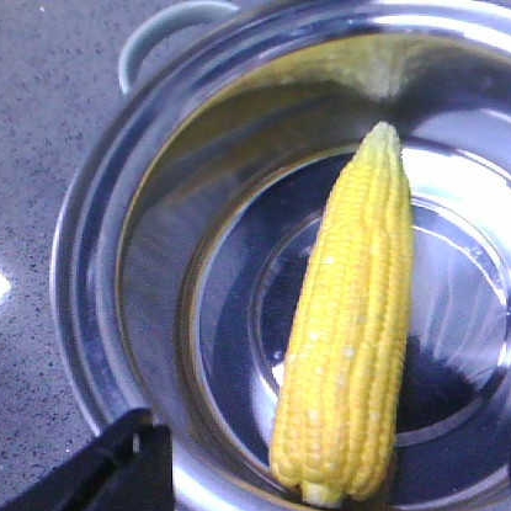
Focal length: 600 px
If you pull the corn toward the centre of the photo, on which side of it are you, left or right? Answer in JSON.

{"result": "left"}

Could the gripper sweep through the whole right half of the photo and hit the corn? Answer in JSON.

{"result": "yes"}

